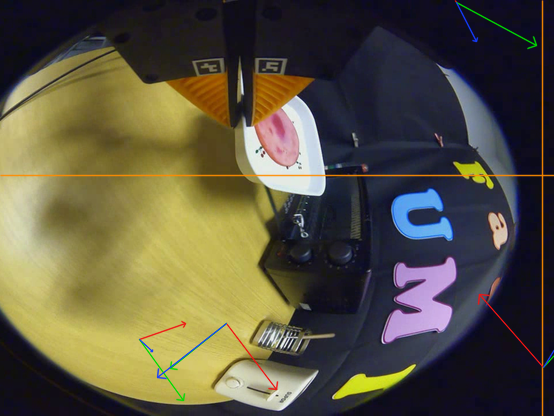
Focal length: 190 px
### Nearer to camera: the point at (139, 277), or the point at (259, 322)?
the point at (139, 277)

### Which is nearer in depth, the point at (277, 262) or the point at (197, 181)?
the point at (197, 181)

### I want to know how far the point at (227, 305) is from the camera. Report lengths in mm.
229 mm

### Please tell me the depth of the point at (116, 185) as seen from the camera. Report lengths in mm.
133 mm

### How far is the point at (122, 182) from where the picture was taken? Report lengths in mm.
138 mm

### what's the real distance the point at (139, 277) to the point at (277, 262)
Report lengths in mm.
214 mm

